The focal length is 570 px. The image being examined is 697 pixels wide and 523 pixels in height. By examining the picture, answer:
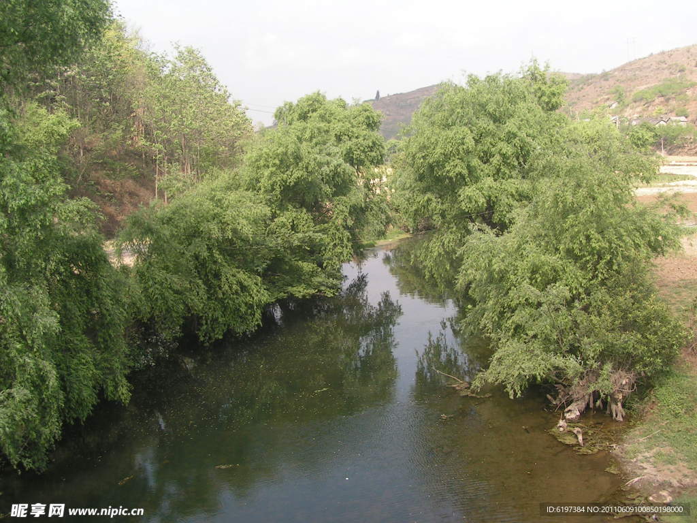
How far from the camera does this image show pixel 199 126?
41.0 meters

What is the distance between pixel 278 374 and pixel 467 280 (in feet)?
25.9

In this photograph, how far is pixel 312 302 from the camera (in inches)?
1255

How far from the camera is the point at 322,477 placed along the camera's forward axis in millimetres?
14336

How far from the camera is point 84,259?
51.9 feet

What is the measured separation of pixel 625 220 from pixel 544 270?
3054 millimetres

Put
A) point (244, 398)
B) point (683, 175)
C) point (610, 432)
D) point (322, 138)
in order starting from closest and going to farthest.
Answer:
point (610, 432) → point (244, 398) → point (322, 138) → point (683, 175)

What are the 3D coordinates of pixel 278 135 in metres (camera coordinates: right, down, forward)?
(-3.55, -6.42, 29.05)

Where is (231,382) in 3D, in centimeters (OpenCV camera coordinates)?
(-431, 443, 2097)

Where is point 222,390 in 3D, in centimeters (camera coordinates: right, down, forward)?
(-445, 457, 2025)

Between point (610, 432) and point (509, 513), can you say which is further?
point (610, 432)

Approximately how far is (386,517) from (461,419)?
498cm

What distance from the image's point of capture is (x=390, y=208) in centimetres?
3856

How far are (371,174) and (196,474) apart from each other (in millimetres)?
27272

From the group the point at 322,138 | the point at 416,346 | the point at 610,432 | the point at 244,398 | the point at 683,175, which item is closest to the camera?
the point at 610,432

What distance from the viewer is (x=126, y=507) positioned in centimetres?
1340

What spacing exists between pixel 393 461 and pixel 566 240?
27.1ft

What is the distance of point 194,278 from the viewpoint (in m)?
21.8

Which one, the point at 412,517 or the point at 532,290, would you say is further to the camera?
the point at 532,290

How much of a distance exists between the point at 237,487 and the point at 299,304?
17.7m

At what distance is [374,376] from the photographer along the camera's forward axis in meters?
20.9

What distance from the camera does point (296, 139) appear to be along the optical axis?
2955cm

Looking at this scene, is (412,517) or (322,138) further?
(322,138)
